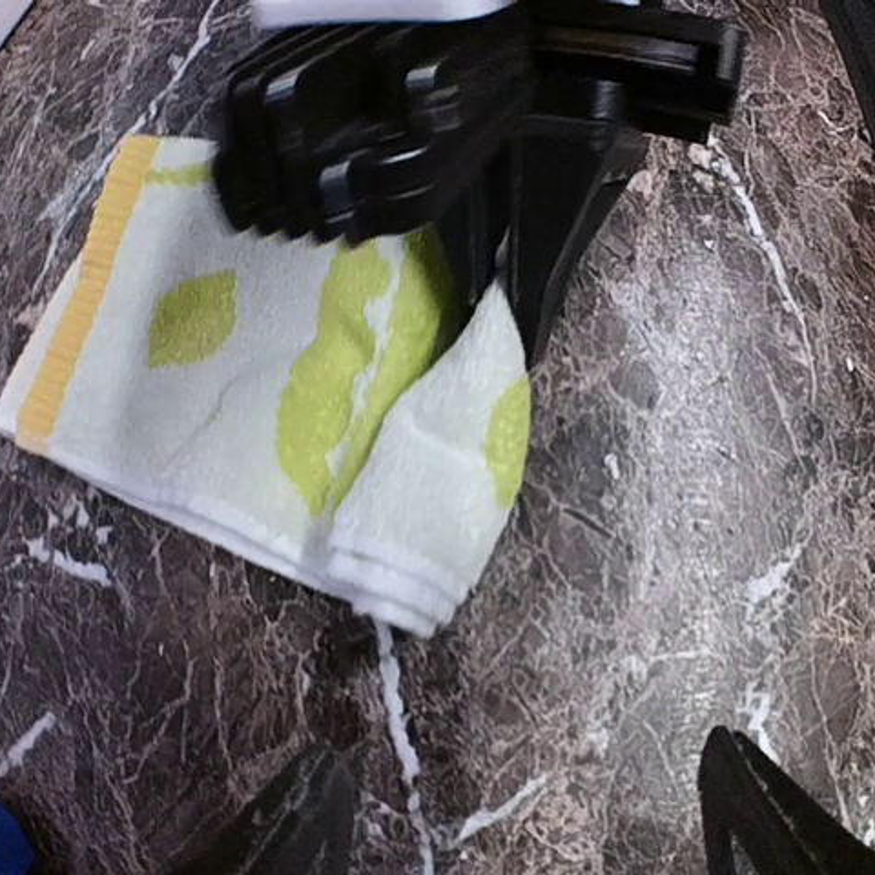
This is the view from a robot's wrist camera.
> The towel at pixel [292, 400], left of the hand or right of it?
left
> Looking down the gripper's axis, how far ahead of the tips is the yellow ribbed hem at pixel [137, 154]?
152 mm
> Q: lateral offset of the yellow ribbed hem at pixel [137, 154] from the end effector's fingertips.
left 144 mm
